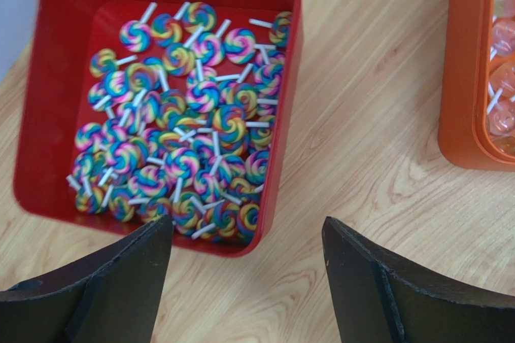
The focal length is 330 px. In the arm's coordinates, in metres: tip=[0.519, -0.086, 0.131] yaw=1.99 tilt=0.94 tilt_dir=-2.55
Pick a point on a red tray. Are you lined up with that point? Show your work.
Red tray: at (78, 23)
Going straight down, the gripper lands at: (271, 219)
Error right in the picture ≈ -0.161 m
Error up in the picture ≈ 0.153 m
Picture right, in the arm's axes = (cos(yaw), sin(yaw)) = (cos(1.99), sin(1.99)) = (-0.407, 0.913)
Picture up, in the arm's axes = (-sin(yaw), cos(yaw)) = (-0.913, -0.407)
Move = error right · picture right + error up · picture up = -0.161 · (-0.407, 0.913) + 0.153 · (-0.913, -0.407) = (-0.074, -0.209) m
Goal = tip + move = (0.519, -0.086) + (-0.074, -0.209) = (0.445, -0.295) m
Length of the move = √((-0.074)² + (-0.209)²) = 0.222 m
Lined up (within 0.02 m)? 0.222 ≥ 0.02, so no
